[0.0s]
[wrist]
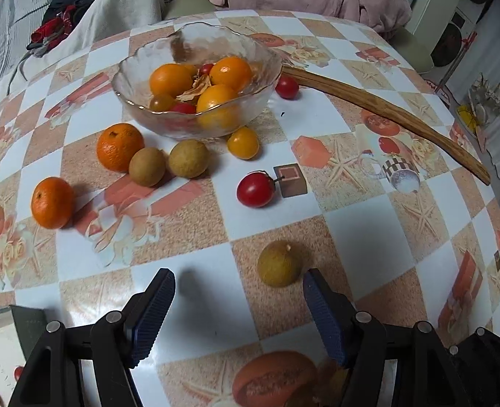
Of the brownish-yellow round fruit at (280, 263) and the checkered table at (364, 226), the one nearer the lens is the brownish-yellow round fruit.
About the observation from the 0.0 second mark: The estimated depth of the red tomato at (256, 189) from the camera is 13.3 cm.
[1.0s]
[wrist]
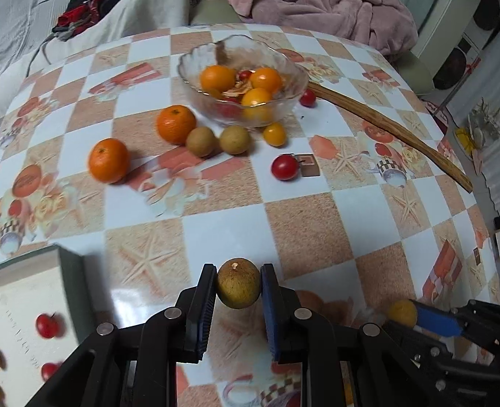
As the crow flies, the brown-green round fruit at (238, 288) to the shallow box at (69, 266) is 12.1 cm.
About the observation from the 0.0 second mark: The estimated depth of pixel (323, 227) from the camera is 14.6 cm.
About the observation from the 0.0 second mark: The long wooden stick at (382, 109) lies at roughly 19.4 cm from the camera.
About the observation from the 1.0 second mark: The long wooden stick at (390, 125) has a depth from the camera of 24.9 cm.
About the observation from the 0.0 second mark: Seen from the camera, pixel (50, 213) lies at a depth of 10.8 cm.
